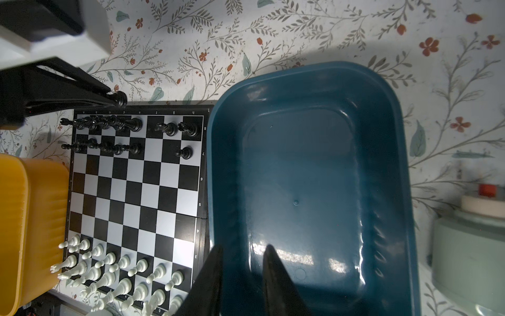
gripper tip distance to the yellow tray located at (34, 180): 15 in
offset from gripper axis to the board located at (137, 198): 6 in left, then 4 in down
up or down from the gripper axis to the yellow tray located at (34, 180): down
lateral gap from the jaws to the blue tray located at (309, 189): 3 in right
